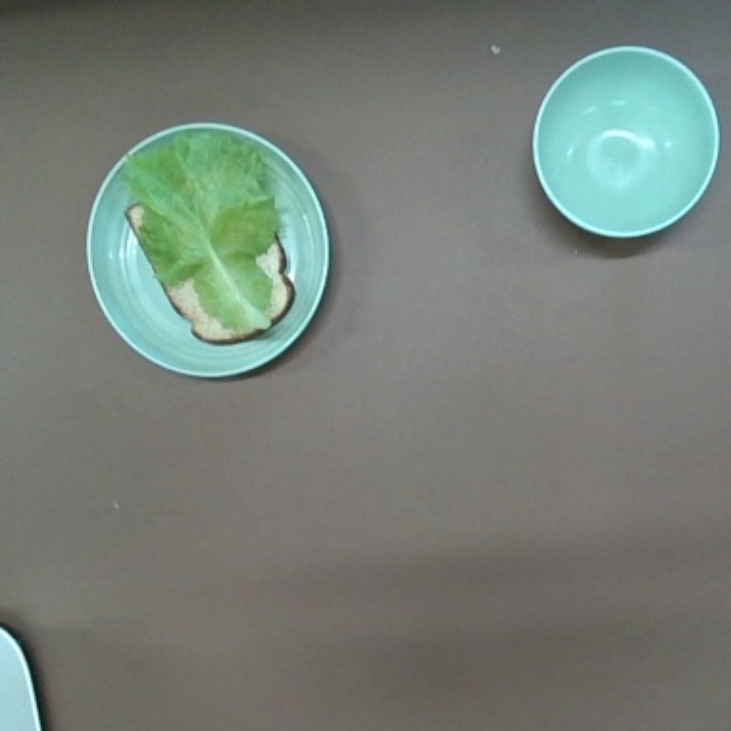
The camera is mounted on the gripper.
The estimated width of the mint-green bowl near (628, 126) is 135 millimeters.
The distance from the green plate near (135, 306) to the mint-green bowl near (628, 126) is 423 millimeters.
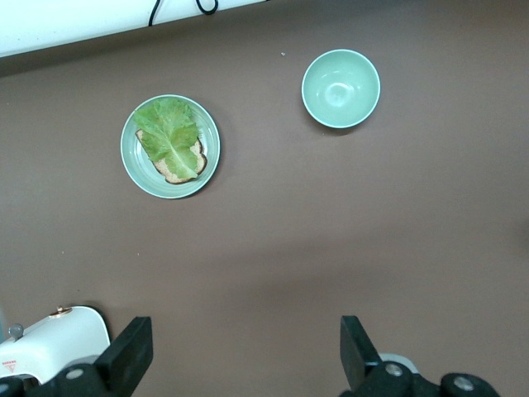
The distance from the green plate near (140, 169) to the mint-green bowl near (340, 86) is 420 millimeters.
